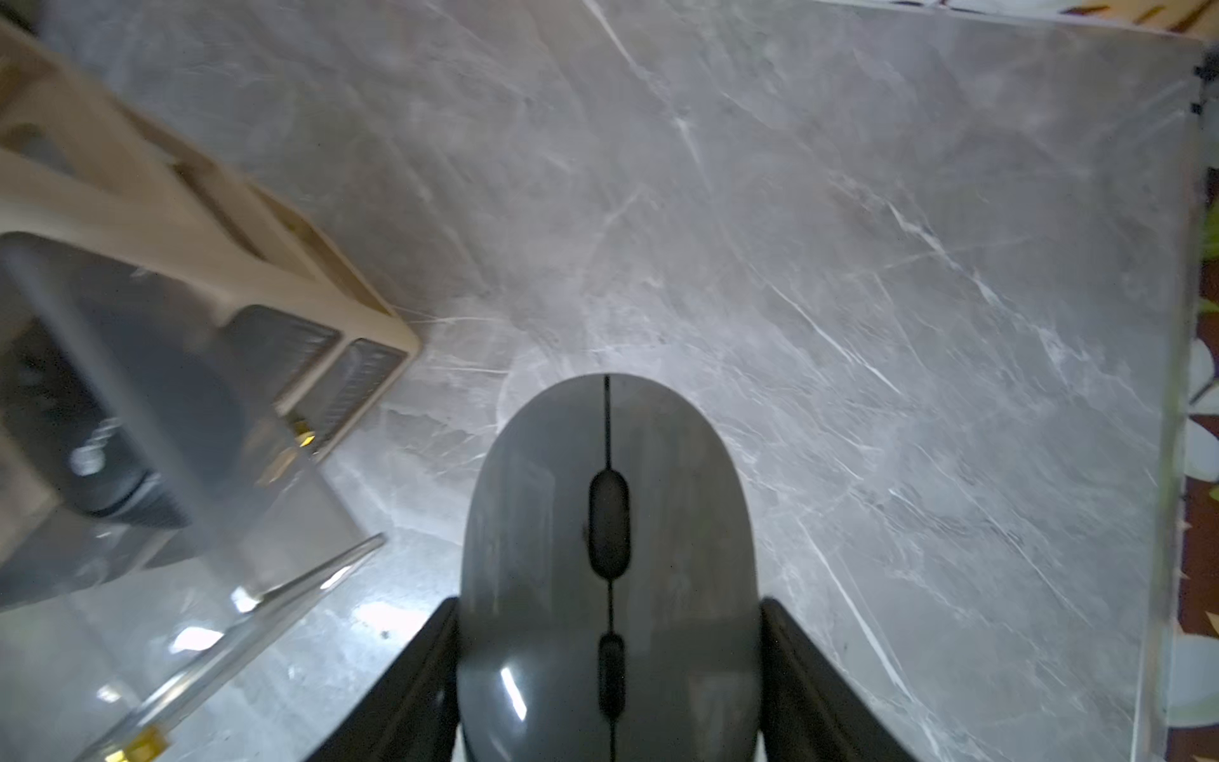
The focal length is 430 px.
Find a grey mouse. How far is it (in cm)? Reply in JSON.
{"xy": [611, 617], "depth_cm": 7.4}
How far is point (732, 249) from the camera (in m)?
0.33
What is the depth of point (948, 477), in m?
0.31
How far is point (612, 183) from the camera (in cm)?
34.6
